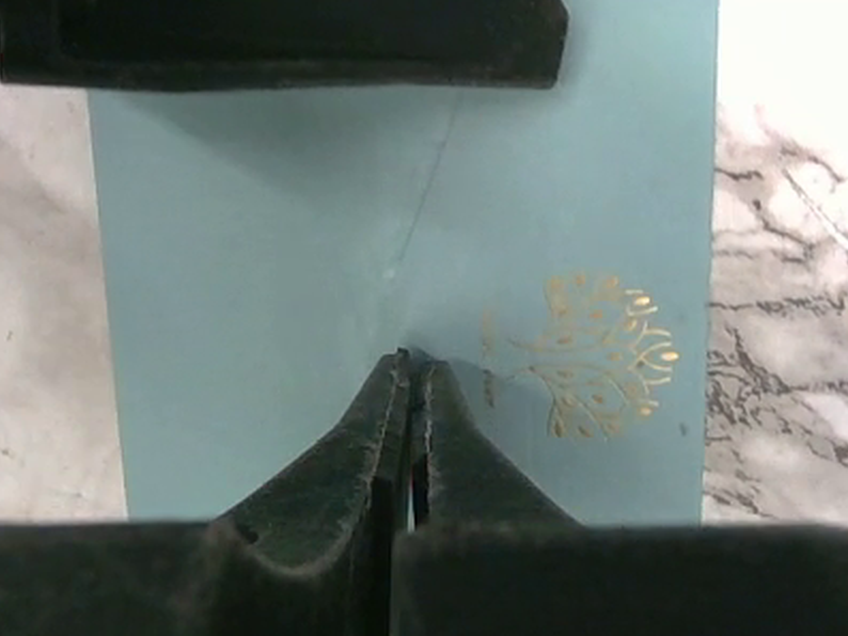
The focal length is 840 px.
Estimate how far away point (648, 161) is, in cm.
14.2
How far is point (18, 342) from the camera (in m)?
0.163
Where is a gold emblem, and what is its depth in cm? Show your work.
Pixel: (603, 361)
Opposite edges: (551, 433), (620, 285)
Apparent size = sqrt((620 - 551)^2 + (433 - 285)^2) = 163 px
Actual size ≈ 3.0 cm
Depth = focal length * actual size / apparent size = 840 * 3.0 / 163 = 15.5 cm
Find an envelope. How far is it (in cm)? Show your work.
Pixel: (300, 233)
Opposite edges: (92, 133), (711, 139)
Apparent size = sqrt((711 - 92)^2 + (139 - 133)^2) = 619 px
Actual size ≈ 11.1 cm
Depth = focal length * actual size / apparent size = 840 * 11.1 / 619 = 15.1 cm
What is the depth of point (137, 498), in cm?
16.6
